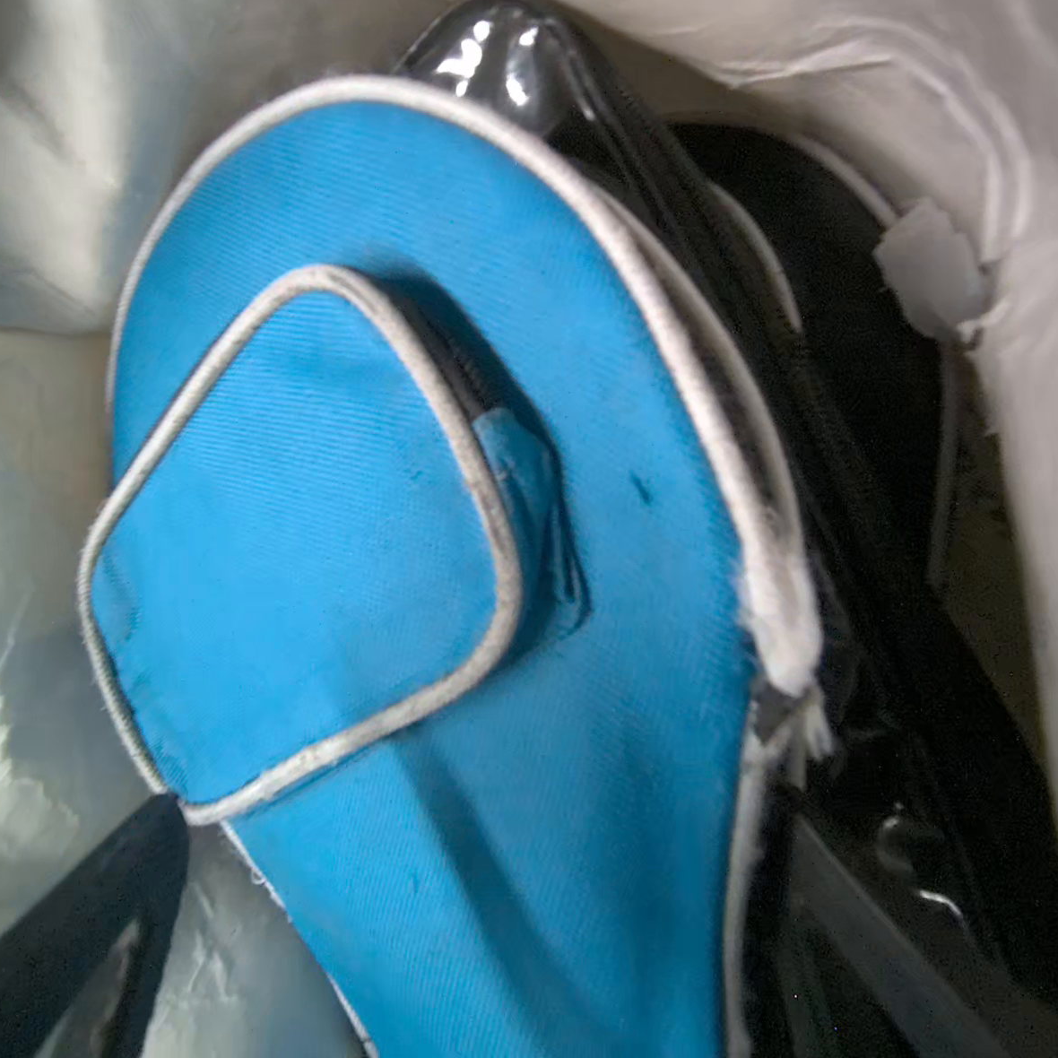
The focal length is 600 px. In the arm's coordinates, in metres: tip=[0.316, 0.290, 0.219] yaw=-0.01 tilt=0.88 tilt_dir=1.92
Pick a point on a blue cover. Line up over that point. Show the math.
Blue cover: at (497, 869)
Where the gripper would land: (481, 828)
Error right in the picture ≈ 0.002 m
Error up in the picture ≈ -0.006 m
Picture right, in the arm's axes = (cos(yaw), sin(yaw)) = (cos(-0.01), sin(-0.01)) = (1.000, -0.010)
Picture up, in the arm's axes = (-sin(yaw), cos(yaw)) = (0.010, 1.000)
Move = error right · picture right + error up · picture up = 0.002 · (1.000, -0.010) + (-0.006) · (0.010, 1.000) = (0.002, -0.006) m
Target = tip + move = (0.316, 0.290) + (0.002, -0.006) = (0.318, 0.284) m
Distance to move = √(0.002² + (-0.006)²) = 0.006 m
Lined up already (within 0.02 m)? 0.006 < 0.02, so yes
